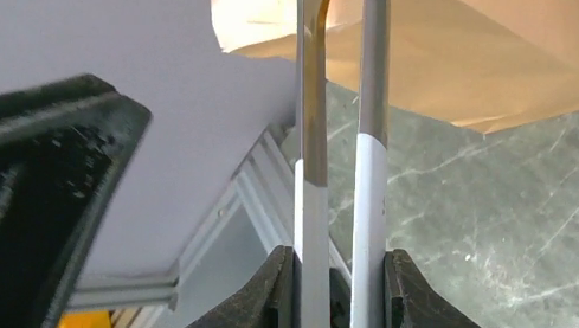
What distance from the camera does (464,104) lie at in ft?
1.171

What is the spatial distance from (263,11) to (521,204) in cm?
26.1

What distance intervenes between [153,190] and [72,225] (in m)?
0.490

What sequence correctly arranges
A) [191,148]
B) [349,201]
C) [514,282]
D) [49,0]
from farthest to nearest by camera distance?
[191,148]
[349,201]
[49,0]
[514,282]

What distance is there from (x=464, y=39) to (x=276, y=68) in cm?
32.0

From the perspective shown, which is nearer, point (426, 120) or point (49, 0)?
point (49, 0)

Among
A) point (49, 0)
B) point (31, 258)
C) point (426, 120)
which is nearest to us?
point (31, 258)

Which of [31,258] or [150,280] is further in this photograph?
[150,280]

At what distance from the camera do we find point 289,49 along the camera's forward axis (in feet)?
0.877

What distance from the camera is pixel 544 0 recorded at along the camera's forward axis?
0.294 meters

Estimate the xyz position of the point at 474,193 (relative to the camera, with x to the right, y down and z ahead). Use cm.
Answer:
(16.0, 2.5, 42.6)

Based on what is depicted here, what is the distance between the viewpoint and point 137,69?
50.2 cm

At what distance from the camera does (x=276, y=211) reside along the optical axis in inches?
24.11

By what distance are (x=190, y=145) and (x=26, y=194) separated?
1.505 feet

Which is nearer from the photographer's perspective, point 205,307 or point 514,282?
point 514,282

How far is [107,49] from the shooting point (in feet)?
1.558

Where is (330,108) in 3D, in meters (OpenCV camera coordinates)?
(0.047, -0.060, 0.564)

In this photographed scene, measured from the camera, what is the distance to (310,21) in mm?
168

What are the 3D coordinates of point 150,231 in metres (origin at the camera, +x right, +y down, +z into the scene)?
(-0.174, 0.088, 0.686)

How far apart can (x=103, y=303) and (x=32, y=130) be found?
605 mm

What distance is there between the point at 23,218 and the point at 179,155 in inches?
18.37

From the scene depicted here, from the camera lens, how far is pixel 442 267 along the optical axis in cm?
44.2

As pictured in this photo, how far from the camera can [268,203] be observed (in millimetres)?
624
